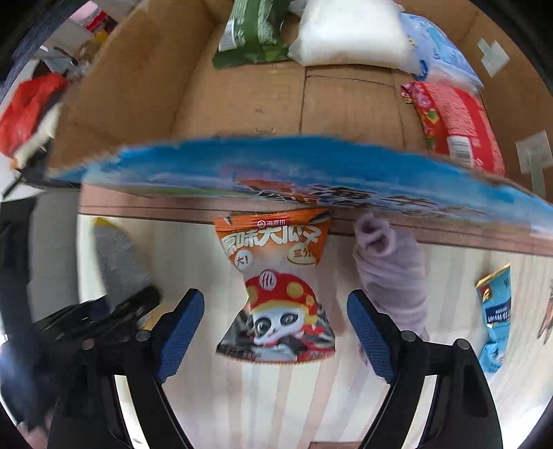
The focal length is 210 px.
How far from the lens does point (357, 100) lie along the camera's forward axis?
5.95 inches

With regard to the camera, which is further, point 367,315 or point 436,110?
point 436,110

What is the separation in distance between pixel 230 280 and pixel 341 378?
14.1 cm

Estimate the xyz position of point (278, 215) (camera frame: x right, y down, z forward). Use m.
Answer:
(0.002, -0.014, 0.160)

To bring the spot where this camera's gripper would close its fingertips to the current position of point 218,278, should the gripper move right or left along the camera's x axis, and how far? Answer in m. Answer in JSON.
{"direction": "left", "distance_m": 0.052}

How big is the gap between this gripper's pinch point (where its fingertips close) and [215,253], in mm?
77

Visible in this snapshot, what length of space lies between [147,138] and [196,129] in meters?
0.05

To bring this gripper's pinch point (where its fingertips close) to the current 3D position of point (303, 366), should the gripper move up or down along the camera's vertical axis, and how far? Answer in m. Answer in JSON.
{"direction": "down", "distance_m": 0.085}

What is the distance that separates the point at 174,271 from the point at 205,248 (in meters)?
0.04

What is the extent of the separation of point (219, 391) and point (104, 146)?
0.831 feet

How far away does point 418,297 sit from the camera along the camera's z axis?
0.13 m

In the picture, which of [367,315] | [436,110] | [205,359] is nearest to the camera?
[367,315]

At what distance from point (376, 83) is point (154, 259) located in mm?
281

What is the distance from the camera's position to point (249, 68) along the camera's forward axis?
0.551ft

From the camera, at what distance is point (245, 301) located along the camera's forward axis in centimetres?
17.7

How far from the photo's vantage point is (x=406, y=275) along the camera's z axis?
128mm

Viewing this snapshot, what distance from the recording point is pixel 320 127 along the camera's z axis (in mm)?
156

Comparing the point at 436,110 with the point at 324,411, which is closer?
the point at 436,110

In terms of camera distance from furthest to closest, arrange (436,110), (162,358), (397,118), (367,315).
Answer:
(397,118) → (436,110) → (367,315) → (162,358)

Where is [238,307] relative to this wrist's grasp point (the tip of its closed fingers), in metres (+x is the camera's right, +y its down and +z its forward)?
(-0.034, 0.028, 0.048)

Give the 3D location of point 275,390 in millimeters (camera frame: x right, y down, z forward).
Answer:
(0, 157, 171)

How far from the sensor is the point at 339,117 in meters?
0.15

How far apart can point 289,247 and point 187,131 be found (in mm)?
144

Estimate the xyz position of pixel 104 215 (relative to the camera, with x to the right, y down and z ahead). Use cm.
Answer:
(-22.3, -2.5, 21.0)

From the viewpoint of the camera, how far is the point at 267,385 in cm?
17.3

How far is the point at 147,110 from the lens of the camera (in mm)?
133

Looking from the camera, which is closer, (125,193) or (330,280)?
(330,280)
